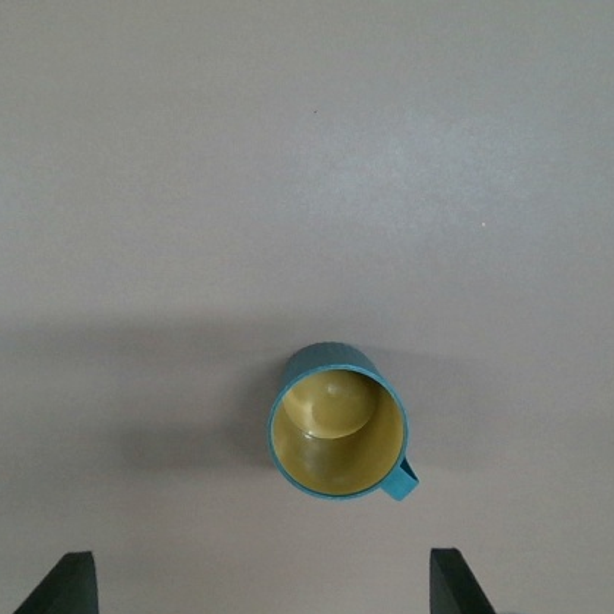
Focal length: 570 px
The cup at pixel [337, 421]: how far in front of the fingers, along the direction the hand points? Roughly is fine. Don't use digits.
Two hundred fifty-five millimetres.

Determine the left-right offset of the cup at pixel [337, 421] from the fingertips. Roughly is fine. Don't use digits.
Right: forty millimetres.

